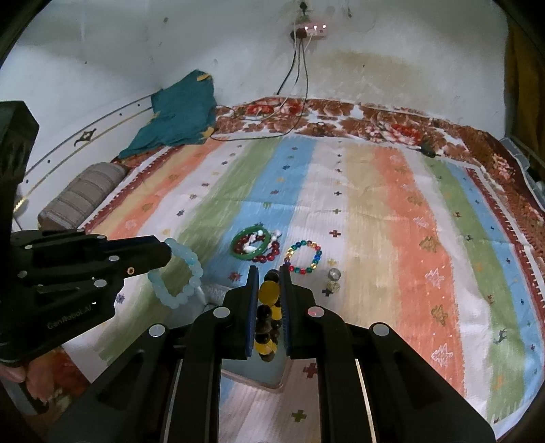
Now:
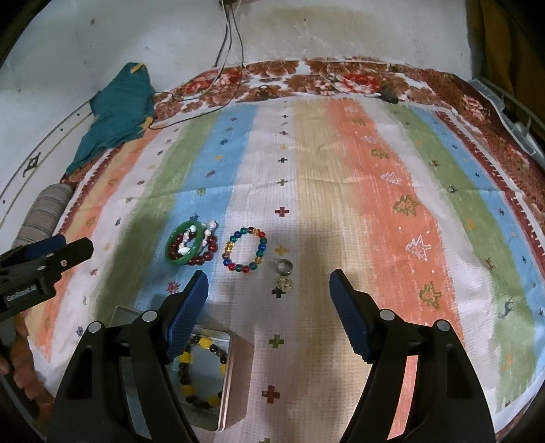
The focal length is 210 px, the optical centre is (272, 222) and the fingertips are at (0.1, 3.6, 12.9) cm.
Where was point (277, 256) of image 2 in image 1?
[328, 266]
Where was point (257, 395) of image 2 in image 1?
[299, 370]
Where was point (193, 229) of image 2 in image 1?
[260, 233]
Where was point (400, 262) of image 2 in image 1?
[419, 285]
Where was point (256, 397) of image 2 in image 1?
[298, 372]
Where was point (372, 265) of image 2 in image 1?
[398, 284]
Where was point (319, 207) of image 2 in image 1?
[364, 235]
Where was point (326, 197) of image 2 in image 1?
[370, 228]
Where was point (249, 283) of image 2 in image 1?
[304, 282]
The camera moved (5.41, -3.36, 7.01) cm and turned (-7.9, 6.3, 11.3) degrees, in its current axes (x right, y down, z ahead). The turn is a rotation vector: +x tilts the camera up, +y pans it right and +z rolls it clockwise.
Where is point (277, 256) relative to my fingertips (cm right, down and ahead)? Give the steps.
Same point in image 1: (328, 266)
Lens distortion: too large to triangulate
Estimated depth ≈ 25.9 cm
Right of the camera = (x − centre x) × depth / focal length = (277 − 272) × 25.9 / 210 = 0.6 cm
Down from the camera = (y − centre y) × depth / focal length = (256 − 222) × 25.9 / 210 = 4.2 cm
Offset = (right, down, depth) − fingertips = (0.6, 4.2, 25.9) − (0.1, 3.6, 12.9) = (0.5, 0.6, 13.0) cm
Between the fingers? no
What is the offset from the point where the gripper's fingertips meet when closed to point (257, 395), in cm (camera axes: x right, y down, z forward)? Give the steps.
Same point in image 1: (299, 370)
Lens distortion: too large to triangulate
Estimated depth ≈ 15.5 cm
Right of the camera ≈ -1.4 cm
Down from the camera ≈ 17.1 cm
Offset = (right, down, depth) − fingertips = (-1.4, 17.1, 15.5) − (0.1, 3.6, 12.9) = (-1.5, 13.5, 2.6) cm
Between the fingers? no
